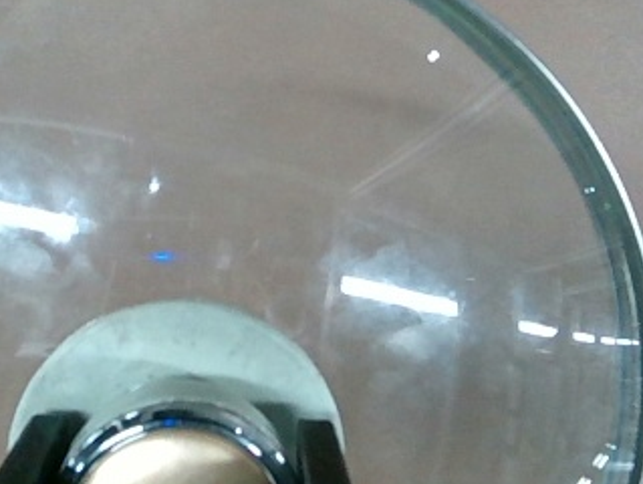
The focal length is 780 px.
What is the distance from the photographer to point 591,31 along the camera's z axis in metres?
0.422

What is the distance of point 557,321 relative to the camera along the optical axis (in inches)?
9.07

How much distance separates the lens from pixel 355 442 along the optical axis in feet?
0.982

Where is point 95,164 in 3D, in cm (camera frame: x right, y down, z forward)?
(-6.5, -2.2, 22.0)

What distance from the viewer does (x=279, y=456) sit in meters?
0.136

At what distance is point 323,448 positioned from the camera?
0.490 feet

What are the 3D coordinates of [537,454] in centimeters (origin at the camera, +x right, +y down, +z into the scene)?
(5.9, 5.8, 22.8)

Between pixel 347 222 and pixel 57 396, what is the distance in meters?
0.179

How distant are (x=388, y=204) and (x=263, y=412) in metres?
0.172

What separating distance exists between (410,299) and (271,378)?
0.145 metres

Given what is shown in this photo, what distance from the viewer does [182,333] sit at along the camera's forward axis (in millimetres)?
150

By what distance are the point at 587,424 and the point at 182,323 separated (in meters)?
0.117

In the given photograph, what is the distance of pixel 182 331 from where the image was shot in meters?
0.150

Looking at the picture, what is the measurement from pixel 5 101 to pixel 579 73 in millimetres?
320

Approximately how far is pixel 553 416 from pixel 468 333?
4.7 cm

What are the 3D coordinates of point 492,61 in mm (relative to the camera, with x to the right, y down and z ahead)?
(40, -42, 186)

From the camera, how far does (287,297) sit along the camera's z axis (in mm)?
305

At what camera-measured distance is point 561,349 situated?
0.226m
